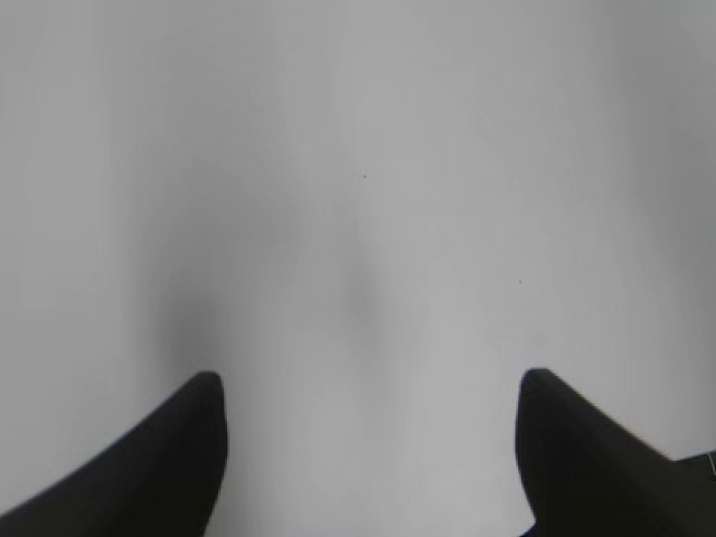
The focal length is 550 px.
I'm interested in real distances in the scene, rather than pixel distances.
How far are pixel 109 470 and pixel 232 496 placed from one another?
289mm

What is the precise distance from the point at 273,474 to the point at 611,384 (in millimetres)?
210

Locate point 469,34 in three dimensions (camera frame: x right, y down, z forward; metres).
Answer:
(0.073, -0.142, 0.365)

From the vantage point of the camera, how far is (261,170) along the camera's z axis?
1.184ft

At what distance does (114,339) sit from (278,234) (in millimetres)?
122

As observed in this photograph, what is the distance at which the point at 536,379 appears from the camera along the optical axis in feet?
0.36

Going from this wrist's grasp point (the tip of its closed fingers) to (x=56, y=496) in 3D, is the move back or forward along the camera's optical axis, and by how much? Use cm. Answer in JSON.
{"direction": "back", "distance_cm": 4.5}

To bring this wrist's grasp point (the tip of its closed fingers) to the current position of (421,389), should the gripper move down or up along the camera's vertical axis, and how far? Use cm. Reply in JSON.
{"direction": "down", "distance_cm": 5.0}

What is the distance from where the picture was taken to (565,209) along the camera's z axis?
0.34 metres

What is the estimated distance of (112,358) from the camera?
348 mm

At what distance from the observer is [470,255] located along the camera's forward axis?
0.34 meters

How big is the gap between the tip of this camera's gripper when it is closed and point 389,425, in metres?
0.23

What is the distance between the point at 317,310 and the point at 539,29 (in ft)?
0.76

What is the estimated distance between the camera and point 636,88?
1.139ft

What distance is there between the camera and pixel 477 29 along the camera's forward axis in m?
0.36

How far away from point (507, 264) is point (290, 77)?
188mm

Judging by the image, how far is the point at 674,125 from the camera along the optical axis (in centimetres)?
34.0

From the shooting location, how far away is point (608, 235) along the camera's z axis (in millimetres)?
337

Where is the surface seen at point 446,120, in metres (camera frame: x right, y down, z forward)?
(0.058, -0.084, 0.358)

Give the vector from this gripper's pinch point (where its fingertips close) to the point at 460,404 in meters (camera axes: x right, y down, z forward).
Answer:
(0.059, 0.057, 0.212)

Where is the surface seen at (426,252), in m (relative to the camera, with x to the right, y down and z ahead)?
(0.043, 0.001, 0.347)

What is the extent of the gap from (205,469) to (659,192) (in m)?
0.32
